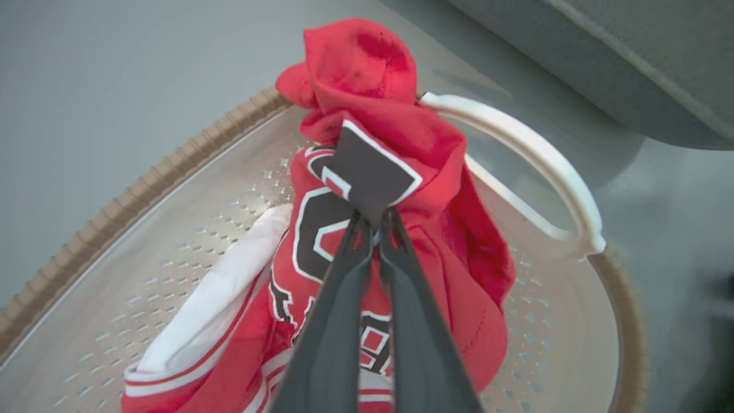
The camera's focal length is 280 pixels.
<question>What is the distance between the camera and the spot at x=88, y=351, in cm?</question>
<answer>13.6 cm</answer>
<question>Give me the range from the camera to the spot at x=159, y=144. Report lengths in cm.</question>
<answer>28.5 cm</answer>
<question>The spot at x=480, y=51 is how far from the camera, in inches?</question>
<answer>14.0 in</answer>
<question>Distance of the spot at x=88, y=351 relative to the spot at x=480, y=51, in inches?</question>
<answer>17.7 in</answer>
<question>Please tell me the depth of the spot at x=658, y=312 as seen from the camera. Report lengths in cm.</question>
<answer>30.3 cm</answer>
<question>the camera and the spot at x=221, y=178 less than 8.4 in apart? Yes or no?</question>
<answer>yes</answer>
